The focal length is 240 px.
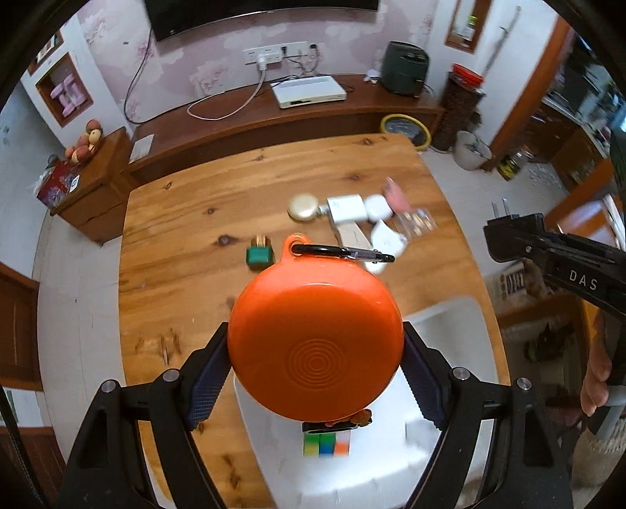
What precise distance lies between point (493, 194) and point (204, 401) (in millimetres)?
1778

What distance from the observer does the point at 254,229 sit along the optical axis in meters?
0.378

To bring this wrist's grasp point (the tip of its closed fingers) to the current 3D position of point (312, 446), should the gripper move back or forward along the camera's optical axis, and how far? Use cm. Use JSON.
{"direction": "forward", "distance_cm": 8.9}

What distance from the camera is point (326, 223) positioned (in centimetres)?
38.4

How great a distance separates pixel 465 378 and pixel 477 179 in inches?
67.23

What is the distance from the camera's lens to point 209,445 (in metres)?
0.252

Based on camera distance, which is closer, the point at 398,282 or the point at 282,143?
the point at 398,282

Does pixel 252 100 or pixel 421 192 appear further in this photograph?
pixel 252 100

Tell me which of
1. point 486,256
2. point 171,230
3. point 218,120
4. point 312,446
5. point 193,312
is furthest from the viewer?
point 486,256

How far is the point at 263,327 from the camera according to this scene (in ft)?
0.274

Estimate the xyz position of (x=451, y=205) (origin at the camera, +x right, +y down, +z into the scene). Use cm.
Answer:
(77.7, -31.9, 117.9)

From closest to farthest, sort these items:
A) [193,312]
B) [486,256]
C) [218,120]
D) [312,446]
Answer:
[312,446], [193,312], [218,120], [486,256]

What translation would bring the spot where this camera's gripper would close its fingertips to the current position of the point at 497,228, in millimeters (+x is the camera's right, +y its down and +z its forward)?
(147, -62, 20)

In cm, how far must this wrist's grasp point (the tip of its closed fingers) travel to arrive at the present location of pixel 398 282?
25.6

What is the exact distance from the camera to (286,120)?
0.922m

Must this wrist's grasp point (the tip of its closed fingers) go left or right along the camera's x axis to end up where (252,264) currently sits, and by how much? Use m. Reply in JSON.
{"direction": "left", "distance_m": 0.085}

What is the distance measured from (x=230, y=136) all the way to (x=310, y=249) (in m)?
1.068

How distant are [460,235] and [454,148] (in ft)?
4.333

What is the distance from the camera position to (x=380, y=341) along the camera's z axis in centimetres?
8.5

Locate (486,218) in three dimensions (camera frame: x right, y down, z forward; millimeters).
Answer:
(1036, -263, 1163)

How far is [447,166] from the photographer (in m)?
1.295

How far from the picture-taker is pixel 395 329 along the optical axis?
0.087 metres

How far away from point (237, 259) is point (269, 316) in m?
0.295

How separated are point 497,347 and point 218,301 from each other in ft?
1.549

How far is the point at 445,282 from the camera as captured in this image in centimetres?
35.3

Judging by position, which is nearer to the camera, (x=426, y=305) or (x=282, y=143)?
(x=426, y=305)

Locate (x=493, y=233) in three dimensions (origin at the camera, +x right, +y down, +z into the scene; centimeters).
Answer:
(14.6, -2.3, 15.5)
